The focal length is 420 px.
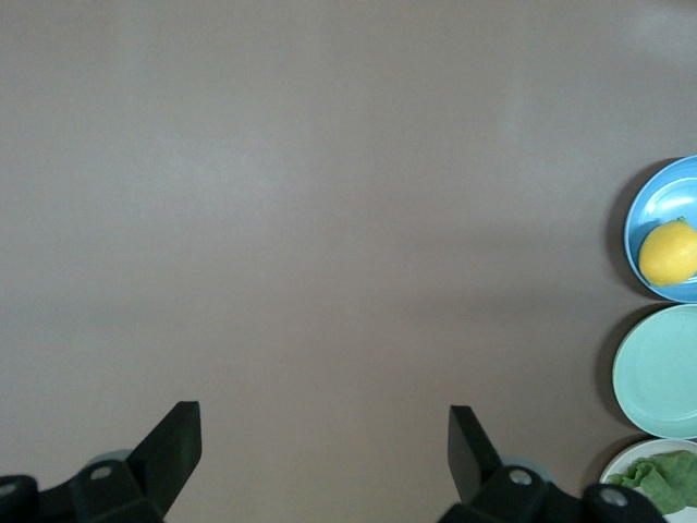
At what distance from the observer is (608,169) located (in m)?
0.568

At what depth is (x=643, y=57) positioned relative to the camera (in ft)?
1.793

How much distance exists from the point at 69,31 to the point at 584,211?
733mm

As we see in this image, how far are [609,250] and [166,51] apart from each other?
66.0 centimetres

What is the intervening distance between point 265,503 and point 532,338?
475 mm

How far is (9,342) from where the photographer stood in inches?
24.36

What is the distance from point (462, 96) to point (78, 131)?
522mm

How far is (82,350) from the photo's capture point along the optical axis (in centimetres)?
61.9

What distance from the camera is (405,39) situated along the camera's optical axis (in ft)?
1.800

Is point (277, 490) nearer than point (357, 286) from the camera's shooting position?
No

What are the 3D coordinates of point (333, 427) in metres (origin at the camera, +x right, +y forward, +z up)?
(-0.027, 0.628, -0.241)

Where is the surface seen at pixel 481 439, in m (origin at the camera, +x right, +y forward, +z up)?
(0.038, 0.124, -0.051)

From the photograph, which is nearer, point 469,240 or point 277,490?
point 469,240

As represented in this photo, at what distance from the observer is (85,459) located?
25.33 inches

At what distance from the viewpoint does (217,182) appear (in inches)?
22.82

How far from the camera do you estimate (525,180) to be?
1.876 ft

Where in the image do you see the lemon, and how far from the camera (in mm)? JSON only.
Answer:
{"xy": [668, 253], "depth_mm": 525}
